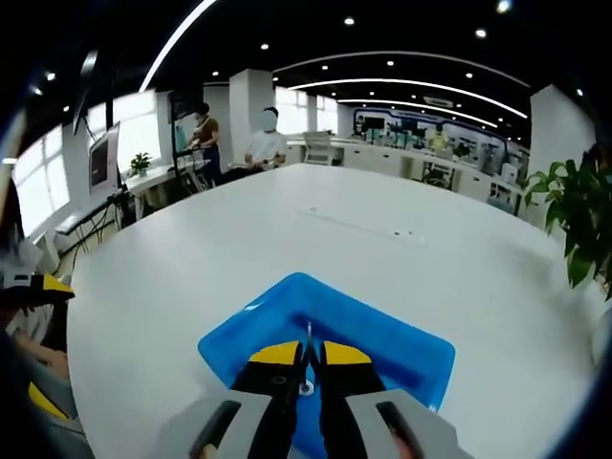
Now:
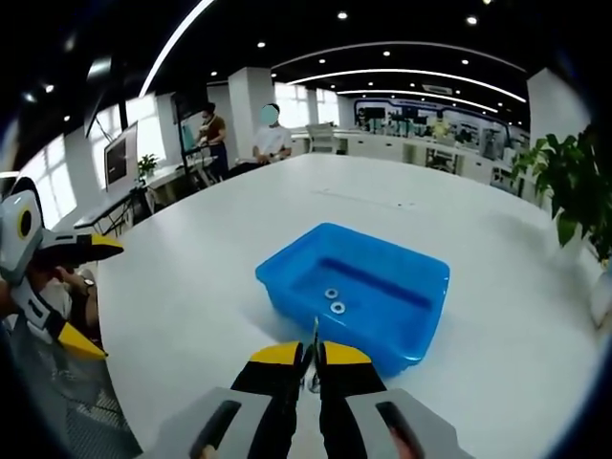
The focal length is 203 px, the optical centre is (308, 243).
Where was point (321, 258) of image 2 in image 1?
[293, 314]
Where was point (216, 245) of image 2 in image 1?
[183, 276]
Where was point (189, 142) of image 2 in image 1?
[181, 144]
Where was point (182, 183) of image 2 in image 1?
[173, 185]
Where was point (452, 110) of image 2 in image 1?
[452, 123]
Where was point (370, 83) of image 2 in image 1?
[371, 93]
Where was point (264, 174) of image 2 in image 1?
[252, 186]
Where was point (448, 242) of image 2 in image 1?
[451, 286]
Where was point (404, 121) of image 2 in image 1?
[402, 133]
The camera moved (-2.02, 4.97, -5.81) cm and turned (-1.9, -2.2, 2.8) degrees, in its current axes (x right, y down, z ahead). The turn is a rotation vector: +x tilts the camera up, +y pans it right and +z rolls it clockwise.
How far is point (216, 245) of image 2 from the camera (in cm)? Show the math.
Same point in image 1: (183, 276)
Lens distortion: too large to triangulate
Depth by eye ≈ 35.0 cm
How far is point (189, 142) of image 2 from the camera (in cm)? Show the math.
Same point in image 1: (181, 144)
Lens distortion: too large to triangulate
Depth by eye ≈ 131.9 cm
